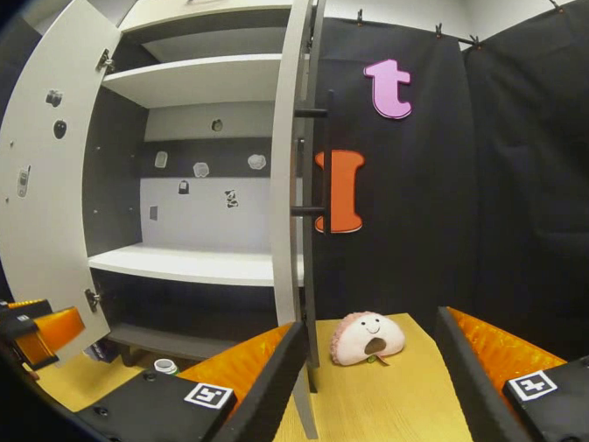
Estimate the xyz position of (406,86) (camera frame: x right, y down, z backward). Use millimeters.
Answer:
(431, -626, -946)

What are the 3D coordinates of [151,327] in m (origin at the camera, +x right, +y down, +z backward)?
(-0.378, 0.304, -0.595)

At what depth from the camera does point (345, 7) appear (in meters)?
1.052

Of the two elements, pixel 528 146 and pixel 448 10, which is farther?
pixel 448 10

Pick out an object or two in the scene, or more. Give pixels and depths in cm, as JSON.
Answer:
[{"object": "plush toy", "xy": [367, 338], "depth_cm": 64.8}]

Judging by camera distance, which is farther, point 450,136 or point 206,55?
point 450,136

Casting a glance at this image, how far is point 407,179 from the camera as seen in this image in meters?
0.953

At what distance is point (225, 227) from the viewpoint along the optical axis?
781 millimetres

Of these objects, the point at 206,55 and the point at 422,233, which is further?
the point at 422,233

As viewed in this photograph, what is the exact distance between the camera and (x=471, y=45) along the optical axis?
3.117ft

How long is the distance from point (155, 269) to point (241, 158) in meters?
0.426

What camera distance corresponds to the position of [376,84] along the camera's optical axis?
0.940m

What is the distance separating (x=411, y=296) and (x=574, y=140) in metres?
0.910

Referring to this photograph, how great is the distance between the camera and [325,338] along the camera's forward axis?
80.6 cm

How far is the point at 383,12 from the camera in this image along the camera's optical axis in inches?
43.11

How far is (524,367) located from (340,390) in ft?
2.033

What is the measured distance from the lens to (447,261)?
957 millimetres

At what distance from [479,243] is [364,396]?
83.6 cm
